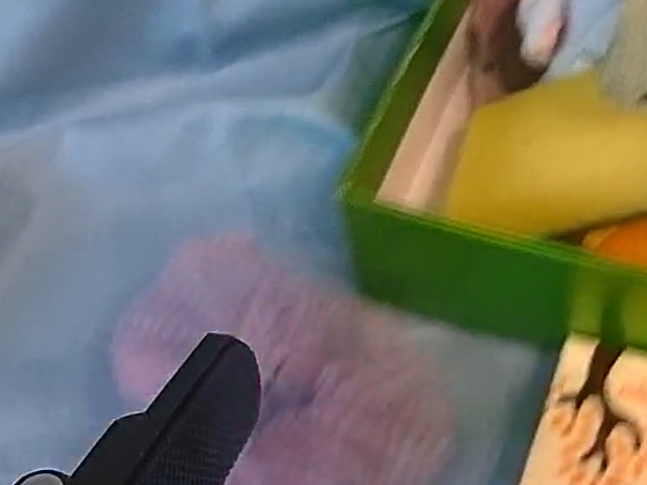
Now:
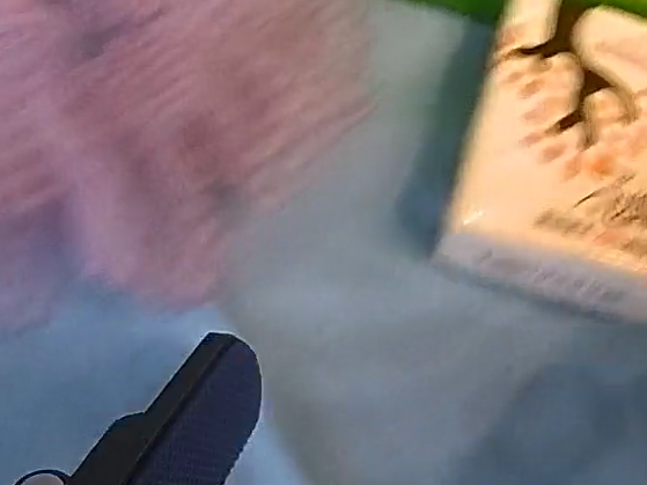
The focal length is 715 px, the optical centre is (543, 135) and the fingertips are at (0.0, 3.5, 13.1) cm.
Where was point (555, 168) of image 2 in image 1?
out of view
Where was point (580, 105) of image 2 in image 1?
[600, 440]
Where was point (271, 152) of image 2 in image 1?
out of view
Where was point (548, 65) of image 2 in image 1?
[580, 410]
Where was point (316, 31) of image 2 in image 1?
[416, 406]
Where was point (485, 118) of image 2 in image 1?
[537, 448]
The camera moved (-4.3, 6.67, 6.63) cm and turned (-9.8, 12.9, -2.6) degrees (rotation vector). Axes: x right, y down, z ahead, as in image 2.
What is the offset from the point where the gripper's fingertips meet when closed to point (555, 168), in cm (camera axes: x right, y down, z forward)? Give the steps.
Same point in image 1: out of view, so can't triangulate
Estimated depth ≈ 15.0 cm
Right of the camera = (x - centre x) * depth / focal length = (555 - 543) * 15.0 / 715 = 0.3 cm
Down from the camera = (y - centre y) * depth / focal length = (168 - 135) * 15.0 / 715 = 0.7 cm
From the fingertips = (right, down, depth) - fingertips = (0.3, 0.7, 15.0) - (0.0, 3.5, 13.1) = (0.3, -2.8, 1.9) cm
Between the fingers? no
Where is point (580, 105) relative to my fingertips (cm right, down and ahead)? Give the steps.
Same point in image 1: (600, 440)
Lens distortion: too large to triangulate
Estimated depth ≈ 16.1 cm
Right of the camera = (x - centre x) * depth / focal length = (580 - 543) * 16.1 / 715 = 0.8 cm
Down from the camera = (y - centre y) * depth / focal length = (105 - 135) * 16.1 / 715 = -0.7 cm
From the fingertips = (right, down, depth) - fingertips = (0.8, -0.7, 16.1) - (0.0, 3.5, 13.1) = (0.8, -4.2, 3.0) cm
Between the fingers? no
